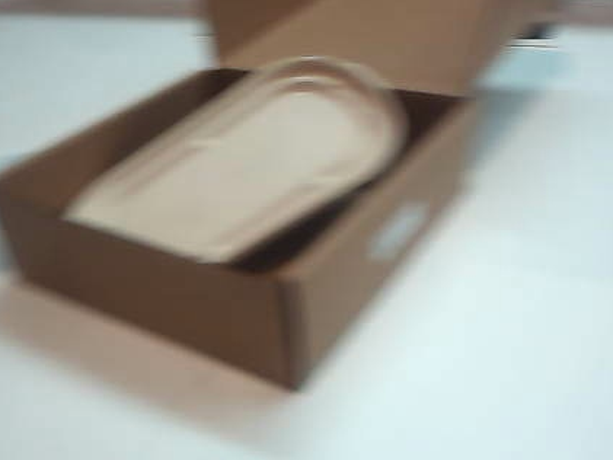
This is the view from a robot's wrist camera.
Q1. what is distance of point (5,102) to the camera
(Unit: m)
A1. 0.622 m

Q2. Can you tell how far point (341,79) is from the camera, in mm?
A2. 417 mm

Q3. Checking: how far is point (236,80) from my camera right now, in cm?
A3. 45.6 cm

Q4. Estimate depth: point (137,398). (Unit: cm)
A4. 29.6 cm

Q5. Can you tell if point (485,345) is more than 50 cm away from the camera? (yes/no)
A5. no

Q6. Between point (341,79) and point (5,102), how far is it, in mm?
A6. 367 mm

